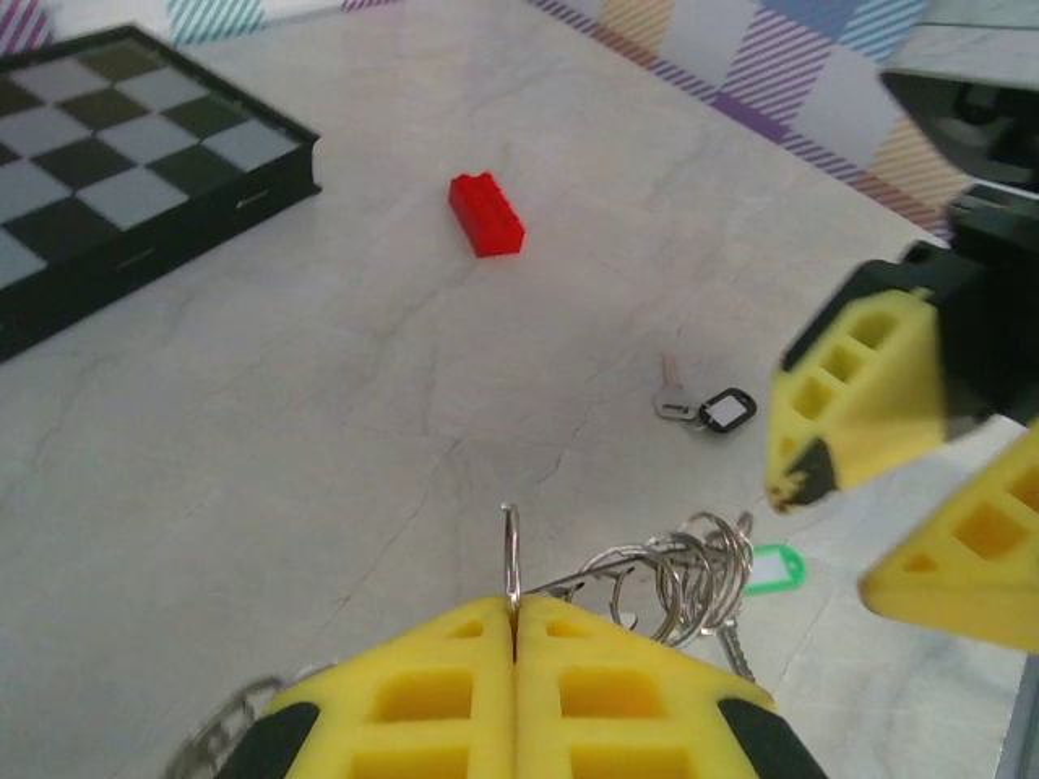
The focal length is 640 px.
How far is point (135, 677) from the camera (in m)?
0.24
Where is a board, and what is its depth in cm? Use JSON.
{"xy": [114, 179], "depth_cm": 34.7}
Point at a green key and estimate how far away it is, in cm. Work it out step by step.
Pixel: (776, 568)
Edges: (776, 544), (776, 591)
Size in pixels = 591 - 544 = 47 px
True size: about 2.4 cm
Distance = focal length * true size / size in pixels = 640 * 2.4 / 47 = 32.7 cm
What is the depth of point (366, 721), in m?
0.06
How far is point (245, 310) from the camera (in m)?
0.36
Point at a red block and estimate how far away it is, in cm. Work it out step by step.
Pixel: (486, 213)
Edges: (462, 228), (511, 201)
Size in pixels = sqrt((511 - 462)^2 + (228 - 201)^2) = 56 px
True size: about 3.7 cm
Distance = focal length * true size / size in pixels = 640 * 3.7 / 56 = 42.3 cm
